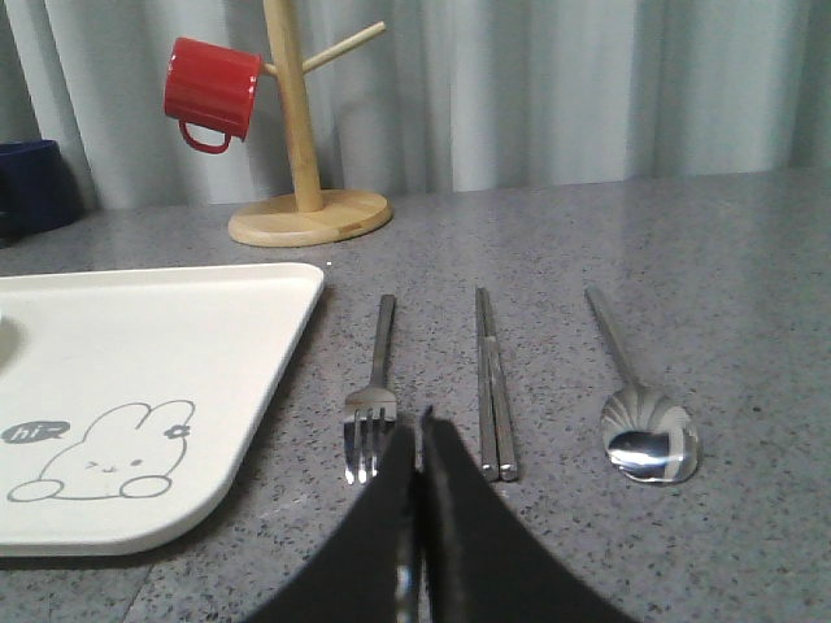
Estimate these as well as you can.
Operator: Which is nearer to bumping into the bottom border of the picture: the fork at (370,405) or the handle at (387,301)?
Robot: the fork
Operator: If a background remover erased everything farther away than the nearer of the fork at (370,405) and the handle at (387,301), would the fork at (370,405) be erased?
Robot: no
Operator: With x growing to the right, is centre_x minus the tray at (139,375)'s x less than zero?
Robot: no
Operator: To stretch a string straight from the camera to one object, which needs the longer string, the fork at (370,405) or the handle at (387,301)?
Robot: the handle
